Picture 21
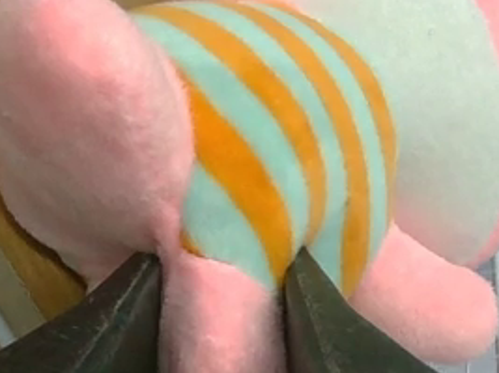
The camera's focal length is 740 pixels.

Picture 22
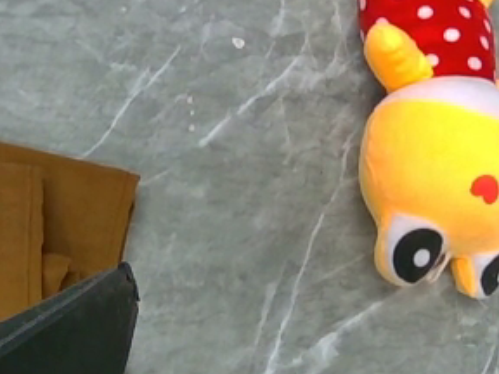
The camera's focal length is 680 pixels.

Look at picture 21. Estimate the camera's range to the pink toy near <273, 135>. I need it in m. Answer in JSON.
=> {"estimate_m": 0.130}
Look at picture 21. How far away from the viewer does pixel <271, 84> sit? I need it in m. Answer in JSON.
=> {"estimate_m": 0.134}
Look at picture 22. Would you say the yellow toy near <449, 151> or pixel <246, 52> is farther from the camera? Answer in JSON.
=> {"estimate": "pixel <246, 52>"}
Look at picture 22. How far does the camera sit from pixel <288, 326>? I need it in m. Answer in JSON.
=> {"estimate_m": 0.367}
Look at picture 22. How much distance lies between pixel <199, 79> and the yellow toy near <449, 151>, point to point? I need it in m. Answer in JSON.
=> {"estimate_m": 0.148}
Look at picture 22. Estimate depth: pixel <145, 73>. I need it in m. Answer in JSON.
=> {"estimate_m": 0.381}
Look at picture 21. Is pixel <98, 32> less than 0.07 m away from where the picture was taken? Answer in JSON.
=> {"estimate": false}
